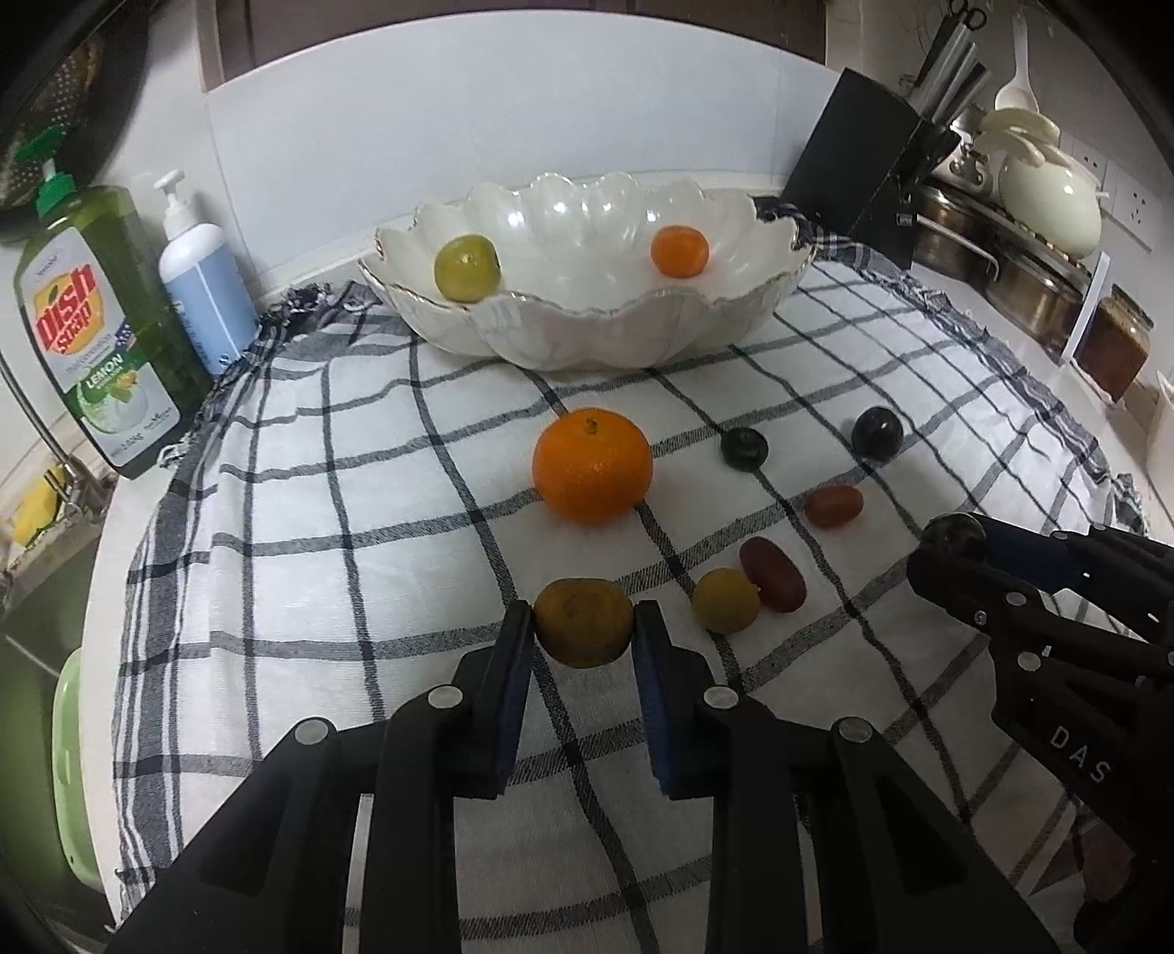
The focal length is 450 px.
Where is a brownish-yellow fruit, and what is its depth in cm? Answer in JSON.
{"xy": [584, 622], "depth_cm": 11.0}
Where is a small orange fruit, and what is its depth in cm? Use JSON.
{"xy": [679, 252], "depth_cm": 29.1}
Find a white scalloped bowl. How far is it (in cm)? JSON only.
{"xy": [624, 331], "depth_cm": 18.2}
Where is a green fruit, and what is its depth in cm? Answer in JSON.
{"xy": [467, 266], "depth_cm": 26.5}
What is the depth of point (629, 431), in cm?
16.9
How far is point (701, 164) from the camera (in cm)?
39.6
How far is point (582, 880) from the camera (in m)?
0.099
